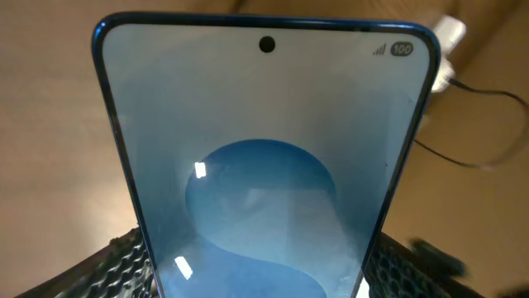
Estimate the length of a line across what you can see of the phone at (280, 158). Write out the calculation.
Physical span ≈ 7.8 cm
Edge pixels: (119, 153), (403, 162)
Span in pixels = √((403 - 119)² + (162 - 153)²) = 284 px
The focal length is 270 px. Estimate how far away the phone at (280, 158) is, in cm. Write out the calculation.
Depth = focal length · physical span / span in pixels = 270 · 7.8 / 284 = 7.4 cm
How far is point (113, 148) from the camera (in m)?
0.197
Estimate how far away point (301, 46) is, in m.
0.060
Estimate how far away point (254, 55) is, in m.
0.061
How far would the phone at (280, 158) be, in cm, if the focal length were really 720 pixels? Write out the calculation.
Depth = focal length · physical span / span in pixels = 720 · 7.8 / 284 = 19.8 cm
